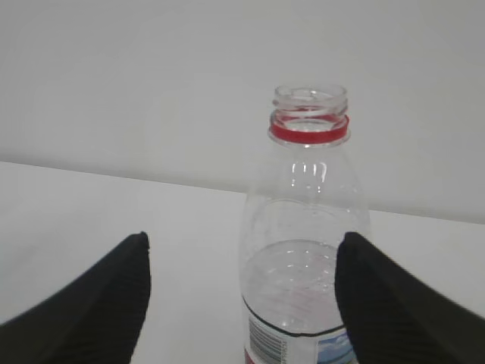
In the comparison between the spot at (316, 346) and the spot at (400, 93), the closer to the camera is the spot at (316, 346).
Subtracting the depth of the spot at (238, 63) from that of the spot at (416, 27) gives -6 cm.
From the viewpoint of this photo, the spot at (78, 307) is 8 cm away.
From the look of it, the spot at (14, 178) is 56 cm from the camera.
